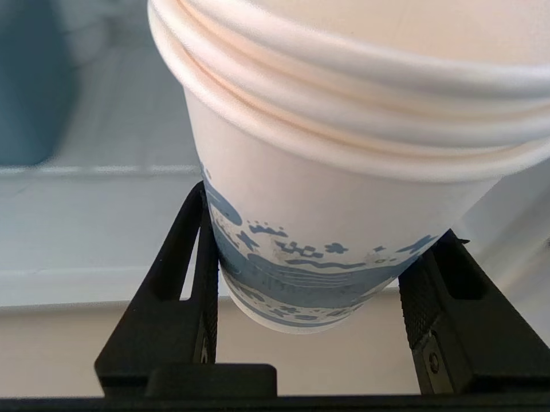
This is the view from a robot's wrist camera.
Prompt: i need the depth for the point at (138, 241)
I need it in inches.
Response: ~7 in

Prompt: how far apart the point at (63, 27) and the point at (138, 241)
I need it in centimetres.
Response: ~12 cm

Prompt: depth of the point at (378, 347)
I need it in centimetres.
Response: ~21 cm

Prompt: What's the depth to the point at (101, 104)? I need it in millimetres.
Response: ~239 mm

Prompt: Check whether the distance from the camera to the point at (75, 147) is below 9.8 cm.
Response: No

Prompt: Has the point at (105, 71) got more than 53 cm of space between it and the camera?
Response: No

